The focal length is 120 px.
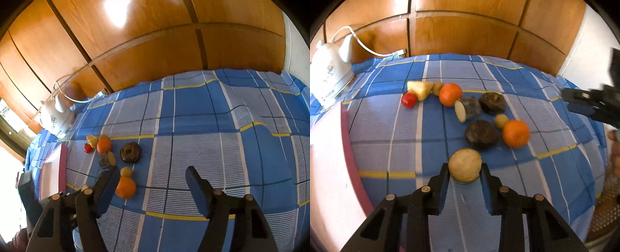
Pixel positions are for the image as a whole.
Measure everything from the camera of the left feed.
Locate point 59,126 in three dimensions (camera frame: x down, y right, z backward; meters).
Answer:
(-0.039, -0.398, -0.396)

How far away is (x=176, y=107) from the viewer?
277 mm

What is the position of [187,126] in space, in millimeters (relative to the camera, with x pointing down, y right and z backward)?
(-20, 72, -239)

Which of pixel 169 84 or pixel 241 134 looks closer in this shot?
pixel 241 134

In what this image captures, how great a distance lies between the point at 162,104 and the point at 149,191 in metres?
0.210

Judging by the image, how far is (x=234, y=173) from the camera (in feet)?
0.505

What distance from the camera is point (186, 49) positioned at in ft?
0.945

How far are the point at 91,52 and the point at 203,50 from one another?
38.3cm

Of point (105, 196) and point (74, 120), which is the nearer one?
point (105, 196)

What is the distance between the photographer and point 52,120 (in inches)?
14.26

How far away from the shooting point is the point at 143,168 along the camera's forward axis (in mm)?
224

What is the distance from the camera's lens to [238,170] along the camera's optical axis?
0.503 ft

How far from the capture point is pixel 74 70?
0.372 m

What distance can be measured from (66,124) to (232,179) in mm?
585

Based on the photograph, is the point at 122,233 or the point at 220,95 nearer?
the point at 122,233

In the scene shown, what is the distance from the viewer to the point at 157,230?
0.146 metres

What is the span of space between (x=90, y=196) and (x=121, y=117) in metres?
0.285
